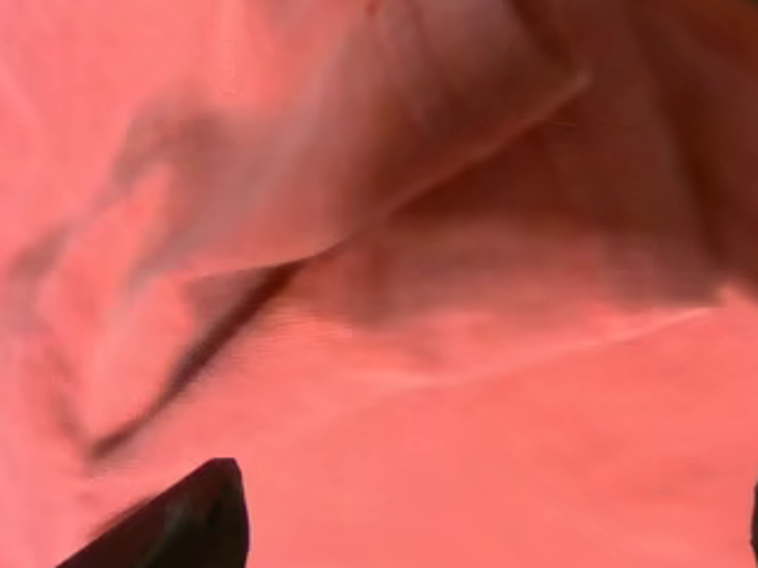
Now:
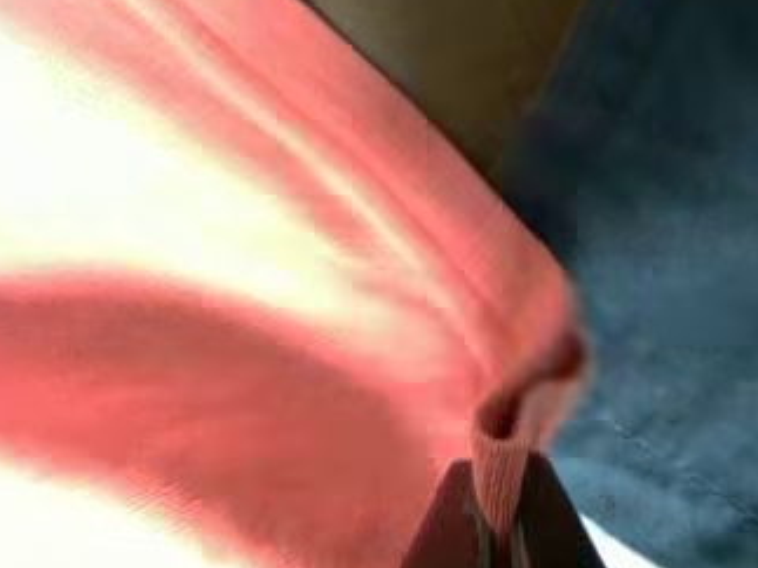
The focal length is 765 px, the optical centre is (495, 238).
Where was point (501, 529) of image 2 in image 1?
on the gripper
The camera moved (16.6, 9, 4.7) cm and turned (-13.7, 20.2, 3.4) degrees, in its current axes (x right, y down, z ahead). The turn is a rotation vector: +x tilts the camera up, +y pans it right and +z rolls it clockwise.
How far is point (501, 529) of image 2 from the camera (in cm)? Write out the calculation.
Same point in image 1: it moves with the camera, so can't triangulate
Depth: about 8.4 cm
